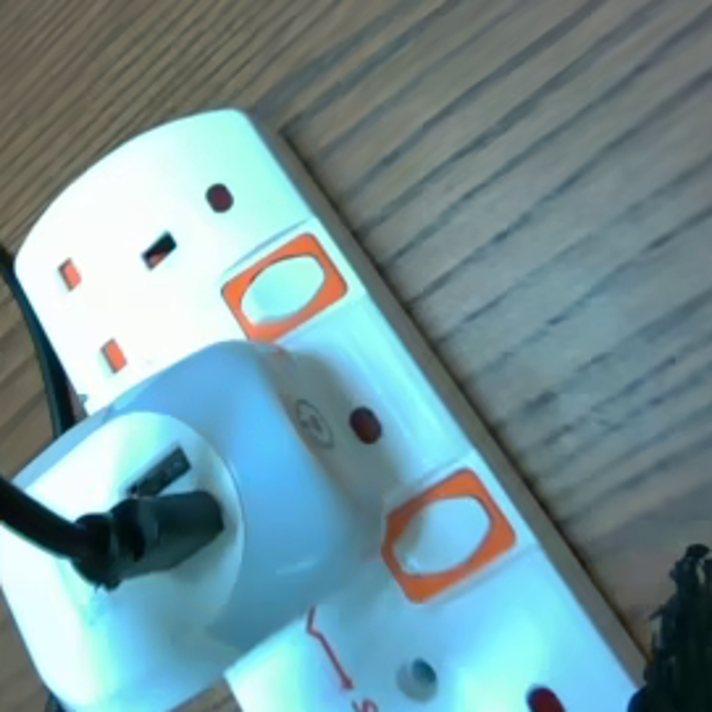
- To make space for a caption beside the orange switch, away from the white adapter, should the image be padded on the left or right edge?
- Right.
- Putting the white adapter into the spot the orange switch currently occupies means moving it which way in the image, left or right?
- Right.
